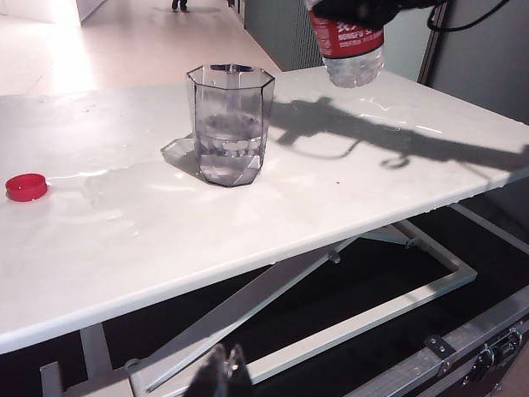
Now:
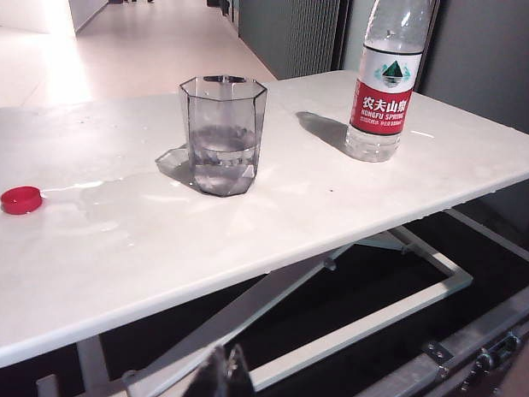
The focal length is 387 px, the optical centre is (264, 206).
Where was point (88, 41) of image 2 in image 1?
[93, 31]
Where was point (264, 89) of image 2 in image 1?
[272, 78]
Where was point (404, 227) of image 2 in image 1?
[409, 221]
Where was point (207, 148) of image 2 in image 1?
[213, 137]
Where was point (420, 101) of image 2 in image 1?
[426, 94]
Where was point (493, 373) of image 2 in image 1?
[495, 368]
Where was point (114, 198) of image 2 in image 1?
[119, 187]
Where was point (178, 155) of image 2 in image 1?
[184, 145]
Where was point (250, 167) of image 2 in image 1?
[256, 157]
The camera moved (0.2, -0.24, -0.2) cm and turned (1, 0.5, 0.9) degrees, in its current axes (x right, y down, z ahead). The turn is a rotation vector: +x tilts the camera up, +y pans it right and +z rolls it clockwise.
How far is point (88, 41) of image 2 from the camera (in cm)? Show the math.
In image 1: (93, 31)
Lens distortion: small
Without the rotation = (93, 31) rotated by (-1, -0.5, -0.9) degrees = (88, 41)
Parallax in x = 88 − 88 = 0 px, too small to triangulate
Depth ≈ 422.7 cm
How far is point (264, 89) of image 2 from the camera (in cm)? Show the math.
In image 1: (272, 78)
Lens distortion: small
Without the rotation = (272, 78) rotated by (-1, -0.5, -0.9) degrees = (267, 85)
Parallax in y = 85 − 89 = -4 px, too small to triangulate
Depth ≈ 36.4 cm
